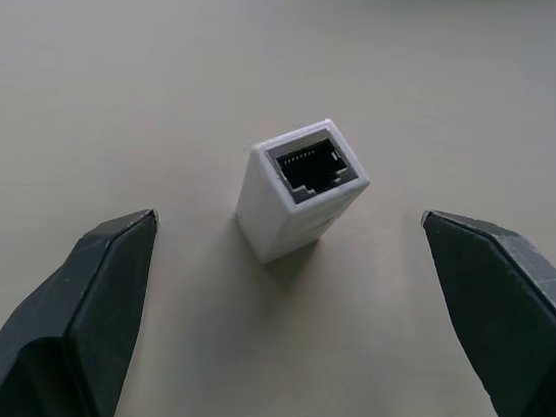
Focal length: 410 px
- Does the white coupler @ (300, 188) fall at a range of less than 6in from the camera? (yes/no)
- Yes
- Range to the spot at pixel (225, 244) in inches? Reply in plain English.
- The depth of the spot at pixel (225, 244) is 4.2in.
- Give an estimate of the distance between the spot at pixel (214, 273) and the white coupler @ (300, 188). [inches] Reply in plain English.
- The actual distance between the spot at pixel (214, 273) and the white coupler @ (300, 188) is close to 1.4in.
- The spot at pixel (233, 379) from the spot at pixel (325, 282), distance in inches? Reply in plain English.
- Straight-line distance, the spot at pixel (233, 379) to the spot at pixel (325, 282): 1.3in.
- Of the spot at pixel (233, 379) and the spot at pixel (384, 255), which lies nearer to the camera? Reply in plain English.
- From the camera's viewpoint, the closer of the spot at pixel (233, 379) and the spot at pixel (384, 255) is the spot at pixel (233, 379).
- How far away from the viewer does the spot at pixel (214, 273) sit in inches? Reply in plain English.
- From where the picture was taken, the spot at pixel (214, 273) is about 4.0in away.
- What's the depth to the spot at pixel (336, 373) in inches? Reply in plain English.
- Along the camera's viewing axis, the spot at pixel (336, 373) is 3.8in out.
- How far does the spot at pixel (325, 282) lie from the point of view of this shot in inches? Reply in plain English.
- The spot at pixel (325, 282) is at a depth of 4.2in.
